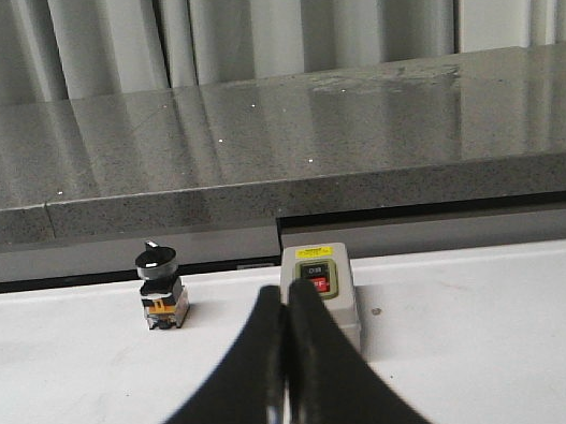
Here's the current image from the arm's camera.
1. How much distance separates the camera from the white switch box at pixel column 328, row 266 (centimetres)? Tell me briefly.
43.5 cm.
